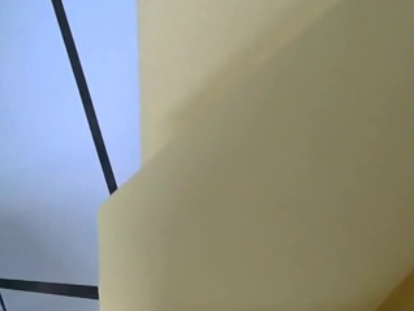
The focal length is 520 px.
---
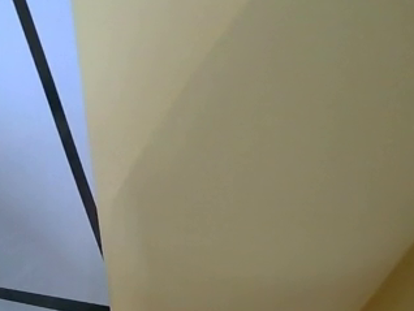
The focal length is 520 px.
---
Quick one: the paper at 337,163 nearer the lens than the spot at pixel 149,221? yes
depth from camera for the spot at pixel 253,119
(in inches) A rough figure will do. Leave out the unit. 3
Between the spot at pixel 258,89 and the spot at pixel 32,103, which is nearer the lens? spot at pixel 258,89
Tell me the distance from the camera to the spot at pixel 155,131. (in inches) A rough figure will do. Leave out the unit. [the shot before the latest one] 4
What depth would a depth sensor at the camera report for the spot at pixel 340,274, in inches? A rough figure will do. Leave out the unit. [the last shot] 3
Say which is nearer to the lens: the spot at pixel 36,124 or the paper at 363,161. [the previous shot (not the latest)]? paper at 363,161
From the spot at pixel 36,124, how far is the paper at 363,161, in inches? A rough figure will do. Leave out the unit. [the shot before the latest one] 4
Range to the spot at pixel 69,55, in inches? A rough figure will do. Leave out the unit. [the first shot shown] 5
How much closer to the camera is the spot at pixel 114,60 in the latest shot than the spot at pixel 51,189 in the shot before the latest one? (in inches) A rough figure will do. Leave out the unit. 2
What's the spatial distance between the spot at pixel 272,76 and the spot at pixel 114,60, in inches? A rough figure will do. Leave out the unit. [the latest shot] 1
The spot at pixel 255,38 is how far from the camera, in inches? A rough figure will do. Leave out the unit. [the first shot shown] 3
